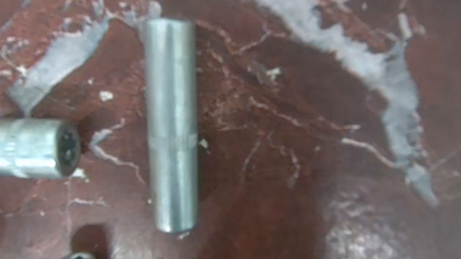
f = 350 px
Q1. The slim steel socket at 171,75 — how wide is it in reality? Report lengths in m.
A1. 0.012

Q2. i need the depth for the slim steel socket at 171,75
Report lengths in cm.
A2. 7.8

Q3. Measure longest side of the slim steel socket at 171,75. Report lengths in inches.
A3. 1.8

